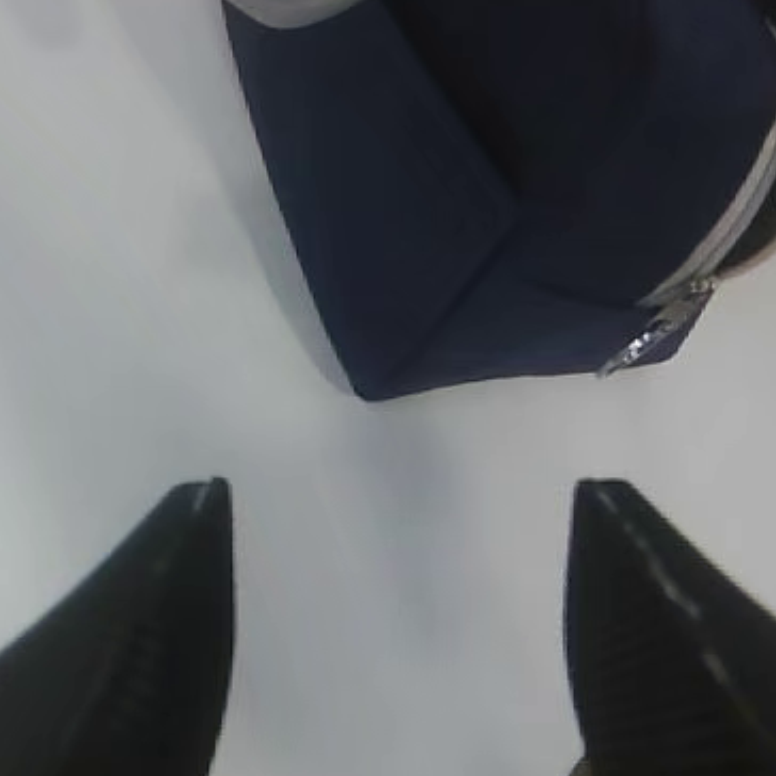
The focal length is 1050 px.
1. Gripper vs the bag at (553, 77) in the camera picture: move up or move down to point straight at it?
It's up.
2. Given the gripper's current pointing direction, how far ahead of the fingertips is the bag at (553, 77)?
Close to 6.7 inches.
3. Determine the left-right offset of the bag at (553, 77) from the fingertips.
Something like 1.6 inches to the right.
